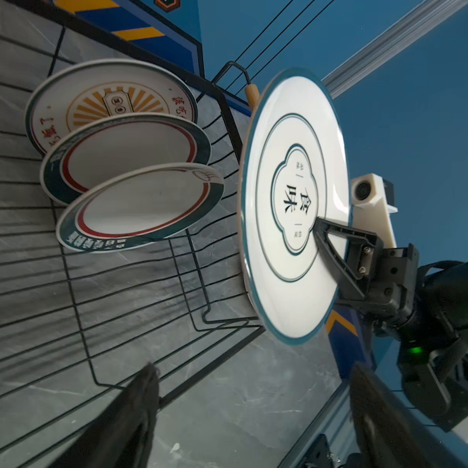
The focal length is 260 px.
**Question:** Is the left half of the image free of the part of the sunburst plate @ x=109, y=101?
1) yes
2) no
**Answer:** 2) no

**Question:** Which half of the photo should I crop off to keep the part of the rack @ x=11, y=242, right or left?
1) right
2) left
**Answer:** 1) right

